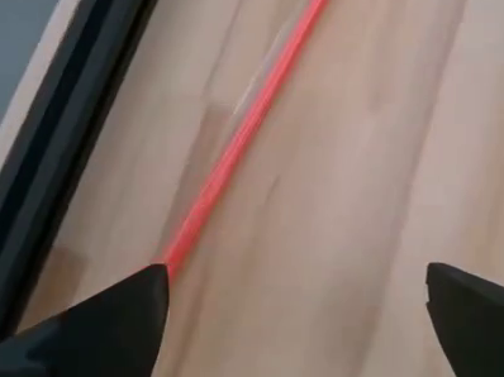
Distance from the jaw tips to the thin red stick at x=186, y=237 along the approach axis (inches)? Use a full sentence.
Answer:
The approach depth from the fingertips to the thin red stick at x=186, y=237 is about 2.0 inches.
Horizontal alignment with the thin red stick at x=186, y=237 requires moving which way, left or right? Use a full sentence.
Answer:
To grasp the thin red stick at x=186, y=237, the jaws have to slide left.
